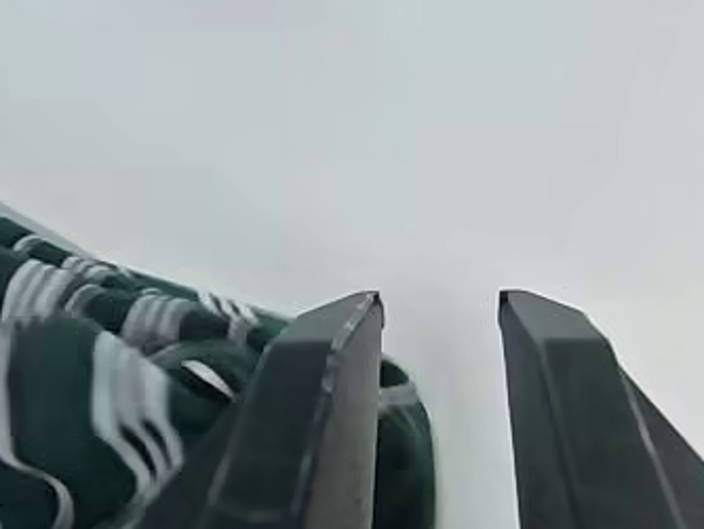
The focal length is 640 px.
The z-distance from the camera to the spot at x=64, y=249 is 17.1 cm.
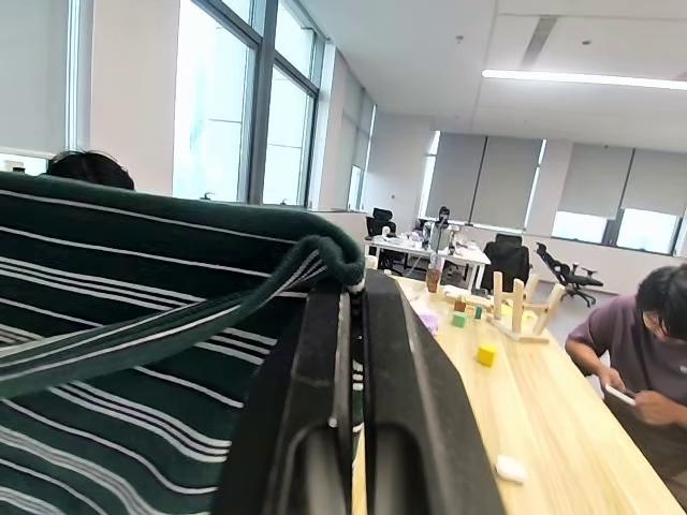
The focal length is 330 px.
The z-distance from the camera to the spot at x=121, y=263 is 11.5 cm.
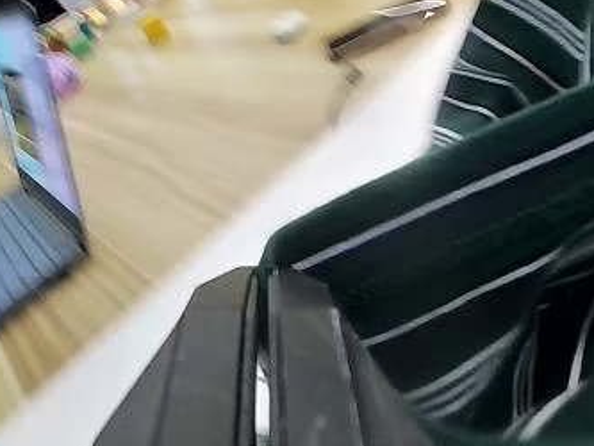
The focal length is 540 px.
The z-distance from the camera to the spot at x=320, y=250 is 9.6 cm.
